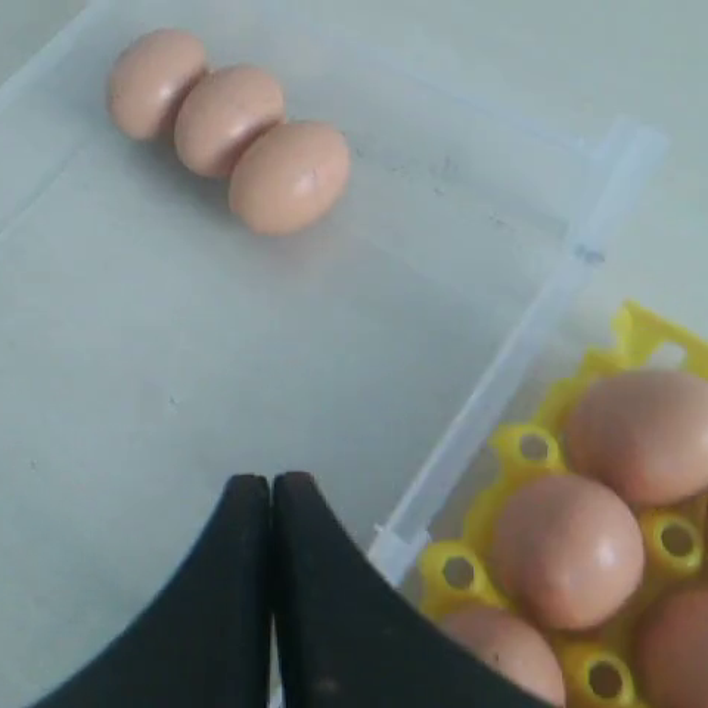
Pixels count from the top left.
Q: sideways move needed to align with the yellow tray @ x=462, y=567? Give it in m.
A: 0.065 meters to the right
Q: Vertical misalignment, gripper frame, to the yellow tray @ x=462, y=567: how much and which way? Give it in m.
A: 0.083 meters down
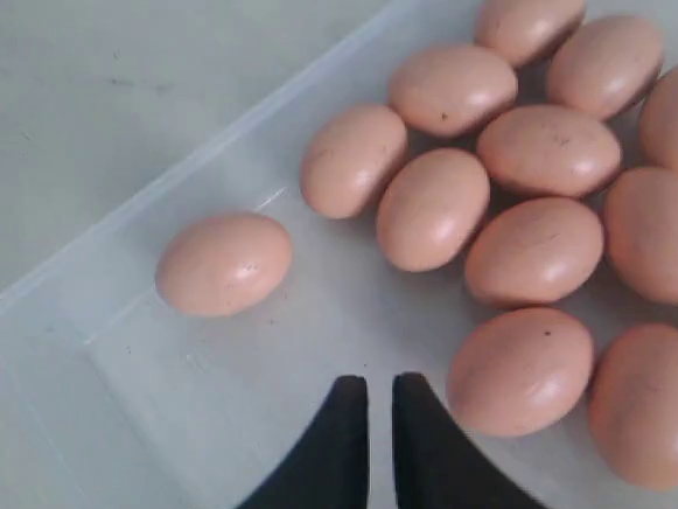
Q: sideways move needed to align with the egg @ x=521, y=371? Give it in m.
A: 0.051 meters to the right
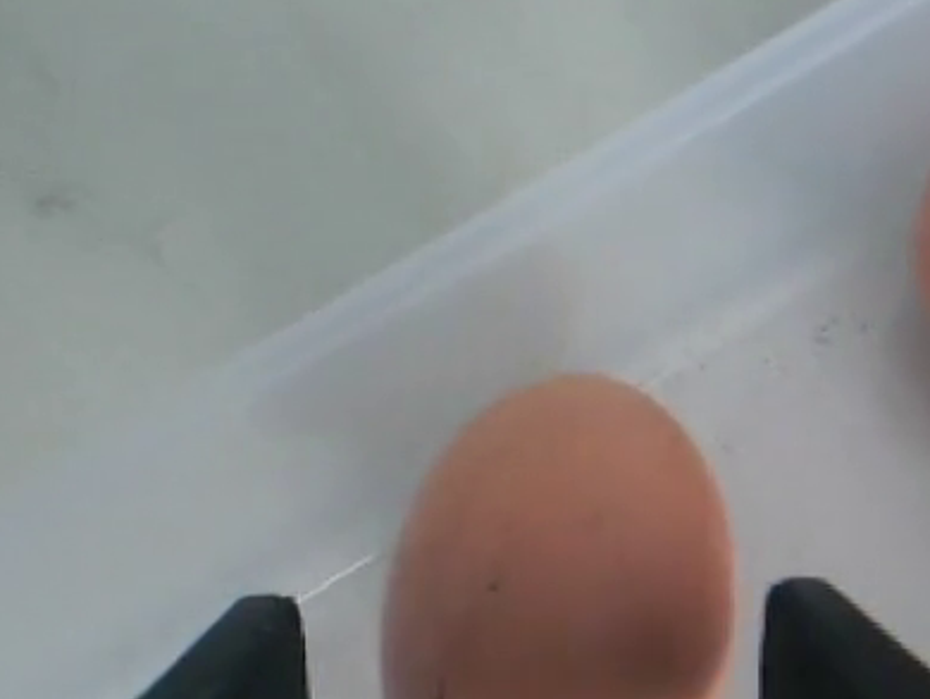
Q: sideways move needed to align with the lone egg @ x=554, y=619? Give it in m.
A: 0.002 meters to the right
